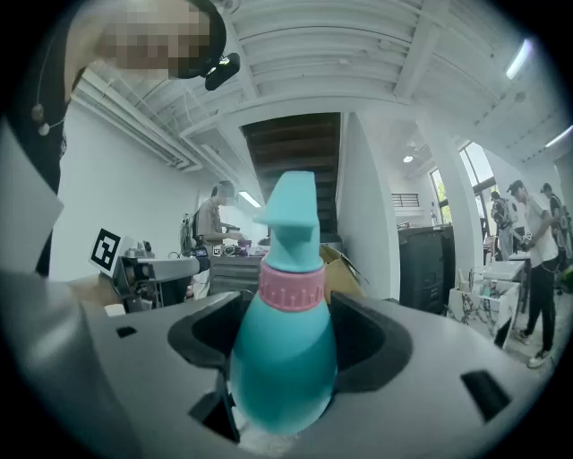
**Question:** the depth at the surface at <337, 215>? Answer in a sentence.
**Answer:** The z-distance from the camera to the surface at <337, 215> is 266.2 cm.

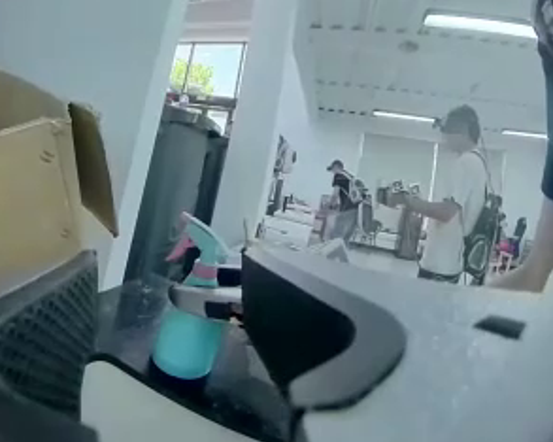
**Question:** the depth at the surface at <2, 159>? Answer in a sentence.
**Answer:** The z-distance from the camera to the surface at <2, 159> is 18.7 cm.

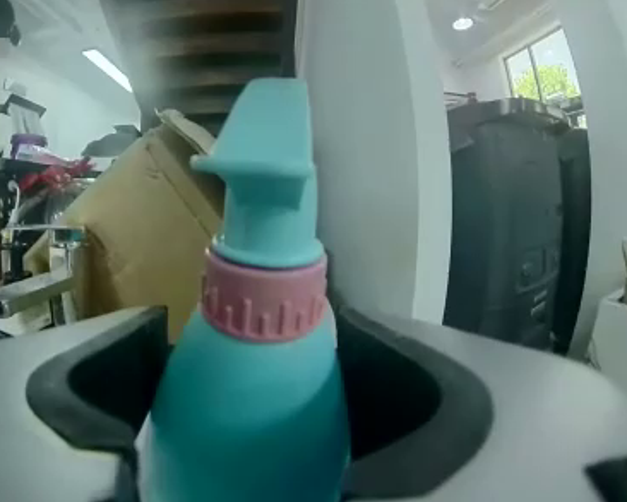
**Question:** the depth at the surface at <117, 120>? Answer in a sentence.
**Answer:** The z-distance from the camera to the surface at <117, 120> is 250.6 cm.

